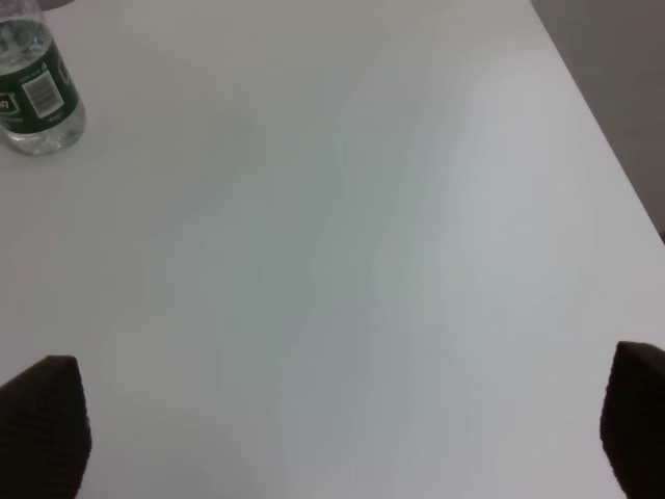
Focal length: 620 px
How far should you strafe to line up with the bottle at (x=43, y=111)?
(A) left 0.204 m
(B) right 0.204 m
A
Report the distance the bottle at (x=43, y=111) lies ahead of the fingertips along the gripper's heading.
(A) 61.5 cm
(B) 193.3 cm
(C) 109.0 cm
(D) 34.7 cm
D
